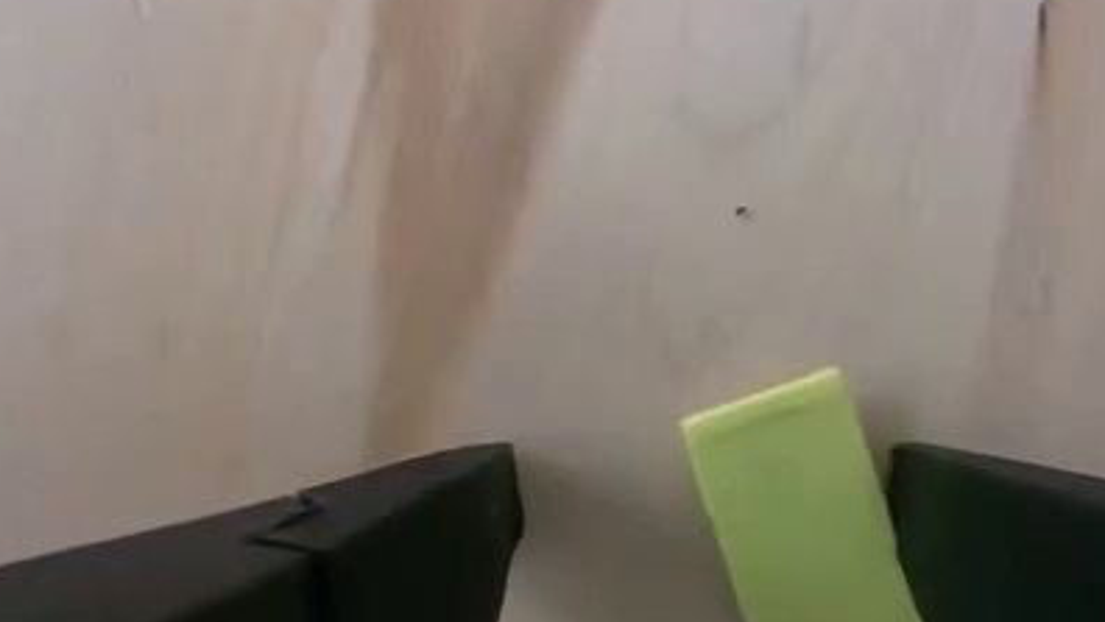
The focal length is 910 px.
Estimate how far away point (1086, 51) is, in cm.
11.2
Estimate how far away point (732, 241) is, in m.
0.111
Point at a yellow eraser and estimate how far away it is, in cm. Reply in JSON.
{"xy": [816, 564], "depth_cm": 10.6}
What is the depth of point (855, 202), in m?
0.112
